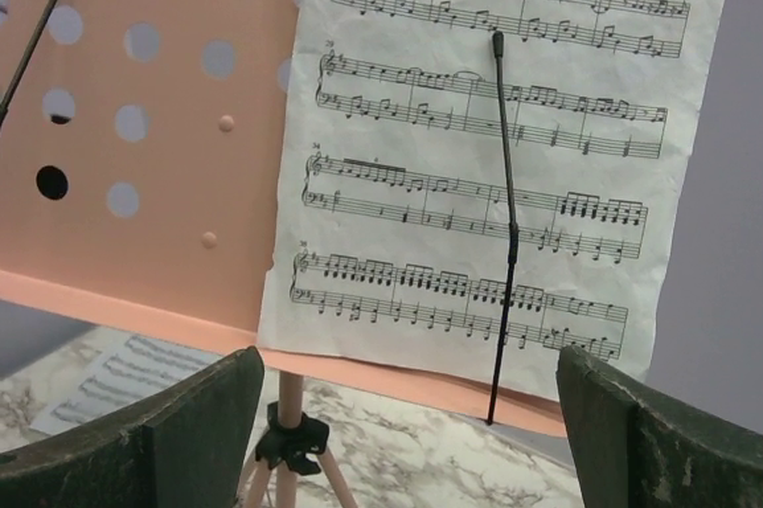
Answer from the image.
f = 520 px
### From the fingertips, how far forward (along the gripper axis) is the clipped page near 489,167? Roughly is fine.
About 14 centimeters

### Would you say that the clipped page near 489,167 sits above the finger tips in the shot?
Yes

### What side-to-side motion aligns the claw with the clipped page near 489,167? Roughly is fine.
Right 4 centimeters

